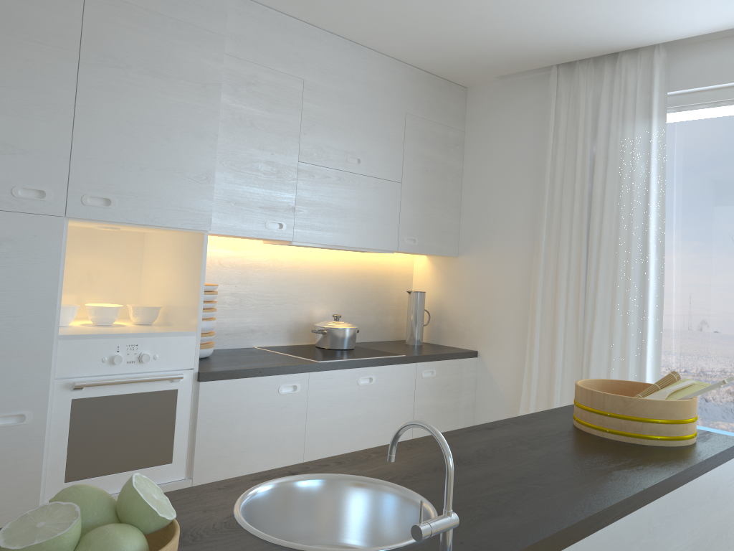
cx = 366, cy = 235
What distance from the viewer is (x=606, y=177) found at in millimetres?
3478

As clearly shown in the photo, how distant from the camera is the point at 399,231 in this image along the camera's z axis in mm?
3854

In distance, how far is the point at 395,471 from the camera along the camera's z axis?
1.52 metres

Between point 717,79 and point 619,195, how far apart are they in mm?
736

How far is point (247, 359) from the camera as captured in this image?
10.2 feet

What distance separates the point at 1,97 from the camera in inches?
84.7

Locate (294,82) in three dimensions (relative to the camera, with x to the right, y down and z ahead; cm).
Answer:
(-38, -79, 328)

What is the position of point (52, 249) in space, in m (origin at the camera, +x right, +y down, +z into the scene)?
(-1.12, 0.05, 2.27)

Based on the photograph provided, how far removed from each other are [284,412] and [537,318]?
1606mm

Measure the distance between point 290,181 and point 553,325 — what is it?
170 centimetres

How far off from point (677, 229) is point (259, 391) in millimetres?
2312

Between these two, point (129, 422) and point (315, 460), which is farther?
point (129, 422)

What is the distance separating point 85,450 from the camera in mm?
2375

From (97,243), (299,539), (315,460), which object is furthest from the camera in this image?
(97,243)

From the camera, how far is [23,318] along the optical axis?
220cm

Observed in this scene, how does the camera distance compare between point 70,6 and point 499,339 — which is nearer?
point 70,6

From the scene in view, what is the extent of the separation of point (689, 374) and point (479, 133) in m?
1.91

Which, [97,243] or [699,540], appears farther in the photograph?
[97,243]

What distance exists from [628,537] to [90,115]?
218cm

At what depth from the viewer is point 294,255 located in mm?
3778

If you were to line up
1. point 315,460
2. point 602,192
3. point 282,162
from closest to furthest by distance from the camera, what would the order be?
1. point 315,460
2. point 282,162
3. point 602,192

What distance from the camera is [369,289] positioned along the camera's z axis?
13.9 ft

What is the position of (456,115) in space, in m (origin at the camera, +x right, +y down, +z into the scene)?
(0.60, -0.80, 4.25)
